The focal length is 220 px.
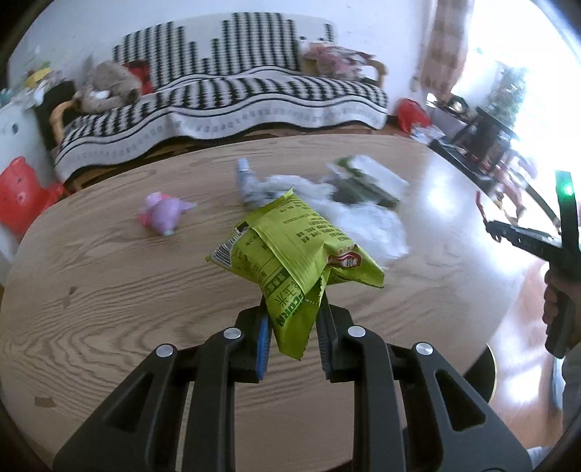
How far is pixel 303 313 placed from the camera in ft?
0.295

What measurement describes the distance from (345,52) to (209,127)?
2.880ft

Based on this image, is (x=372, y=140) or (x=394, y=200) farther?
(x=372, y=140)

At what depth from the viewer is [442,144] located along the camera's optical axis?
1.121m

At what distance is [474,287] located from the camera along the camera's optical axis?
24.4 centimetres

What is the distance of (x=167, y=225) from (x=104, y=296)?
12.8 centimetres

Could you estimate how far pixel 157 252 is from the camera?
0.250 metres

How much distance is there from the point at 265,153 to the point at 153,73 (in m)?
1.119

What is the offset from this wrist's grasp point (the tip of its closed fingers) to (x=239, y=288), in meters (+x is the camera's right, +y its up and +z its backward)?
(-0.056, -0.021, -0.101)

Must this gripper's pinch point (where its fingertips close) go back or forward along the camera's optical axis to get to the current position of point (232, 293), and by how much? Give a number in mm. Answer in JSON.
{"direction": "forward", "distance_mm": 96}

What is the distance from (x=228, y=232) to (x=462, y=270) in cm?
34.5

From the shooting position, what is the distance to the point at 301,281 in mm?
90

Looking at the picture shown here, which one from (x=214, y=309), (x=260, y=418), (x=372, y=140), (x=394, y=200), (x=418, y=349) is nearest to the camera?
(x=418, y=349)

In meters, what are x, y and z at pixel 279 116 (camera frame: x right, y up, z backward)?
(-0.052, 0.498, -0.834)

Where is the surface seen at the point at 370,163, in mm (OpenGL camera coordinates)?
(113, 104, -297)

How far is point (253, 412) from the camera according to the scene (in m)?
0.148

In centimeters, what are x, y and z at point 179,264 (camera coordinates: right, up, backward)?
(-13.5, -3.4, -24.3)

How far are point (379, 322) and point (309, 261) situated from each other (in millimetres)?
168

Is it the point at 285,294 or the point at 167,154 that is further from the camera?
the point at 167,154

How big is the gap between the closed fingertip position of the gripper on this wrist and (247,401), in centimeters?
12.0

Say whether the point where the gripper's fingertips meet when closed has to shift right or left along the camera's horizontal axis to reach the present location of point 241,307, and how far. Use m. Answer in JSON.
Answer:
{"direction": "left", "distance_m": 0.051}

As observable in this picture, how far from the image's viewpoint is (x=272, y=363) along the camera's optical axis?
182 mm

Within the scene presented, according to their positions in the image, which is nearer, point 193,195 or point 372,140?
point 193,195

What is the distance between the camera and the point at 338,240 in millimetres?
103

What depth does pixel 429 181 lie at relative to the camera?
1.377ft

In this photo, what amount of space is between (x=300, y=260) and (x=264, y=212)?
3.4 centimetres

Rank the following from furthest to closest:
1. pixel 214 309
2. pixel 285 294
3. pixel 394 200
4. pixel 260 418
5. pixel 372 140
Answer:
1. pixel 372 140
2. pixel 394 200
3. pixel 214 309
4. pixel 260 418
5. pixel 285 294
